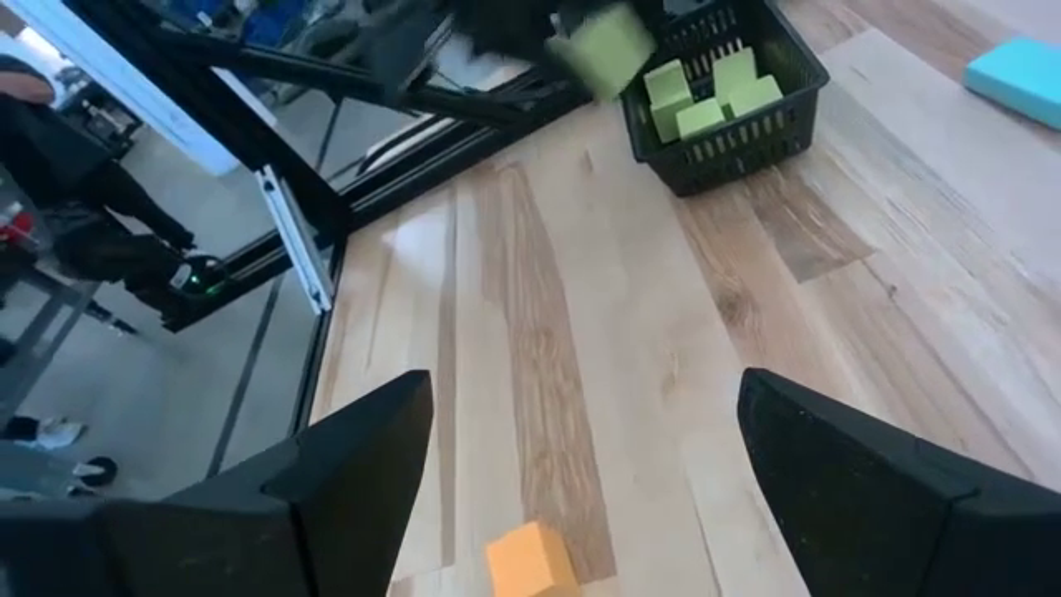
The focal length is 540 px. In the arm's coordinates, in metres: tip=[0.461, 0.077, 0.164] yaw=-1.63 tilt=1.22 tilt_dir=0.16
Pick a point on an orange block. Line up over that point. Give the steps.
Orange block: at (531, 561)
Where the gripper would land: below the image
Offset right in the image: about -0.092 m
Offset up in the image: about 0.025 m
Image right, in the arm's axes = (cos(yaw), sin(yaw)) = (cos(-1.63), sin(-1.63)) = (-0.059, -0.998)
Image up, in the arm's axes = (-sin(yaw), cos(yaw)) = (0.998, -0.059)
Move = offset right * image right + offset up * image up = -0.092 * (-0.059, -0.998) + 0.025 * (0.998, -0.059) = (0.030, 0.090) m
New position = tip + move = (0.461, 0.077) + (0.030, 0.090) = (0.491, 0.167) m
Distance to move = sqrt(0.030^2 + 0.090^2) = 0.095 m
Lined up to begin with (within 0.02 m)? 0.095 >= 0.02, so no
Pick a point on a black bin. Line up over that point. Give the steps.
Black bin: at (728, 100)
Where the gripper would land: below the image
Offset right in the image: about 0.068 m
Offset up in the image: about 0.278 m
Image right, in the arm's axes = (cos(yaw), sin(yaw)) = (cos(-1.63), sin(-1.63)) = (-0.059, -0.998)
Image up, in the arm's axes = (-sin(yaw), cos(yaw)) = (0.998, -0.059)
Move = offset right * image right + offset up * image up = 0.068 * (-0.059, -0.998) + 0.278 * (0.998, -0.059) = (0.273, -0.084) m
New position = tip + move = (0.461, 0.077) + (0.273, -0.084) = (0.734, -0.007) m
Distance to move = sqrt(0.273^2 + (-0.084)^2) = 0.286 m
Lined up to begin with (within 0.02 m)? 0.286 >= 0.02, so no
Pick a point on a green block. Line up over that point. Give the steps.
Green block: at (605, 47)
Where the gripper would land: below the image
Offset right in the image: about 0.017 m
Offset up in the image: about 0.224 m
Image right, in the arm's axes = (cos(yaw), sin(yaw)) = (cos(-1.63), sin(-1.63)) = (-0.059, -0.998)
Image up, in the arm's axes = (-sin(yaw), cos(yaw)) = (0.998, -0.059)
Move = offset right * image right + offset up * image up = 0.017 * (-0.059, -0.998) + 0.224 * (0.998, -0.059) = (0.223, -0.030) m
New position = tip + move = (0.461, 0.077) + (0.223, -0.030) = (0.684, 0.047) m
Distance to move = sqrt(0.223^2 + (-0.030)^2) = 0.225 m
Lined up to begin with (within 0.02 m)? 0.225 >= 0.02, so no
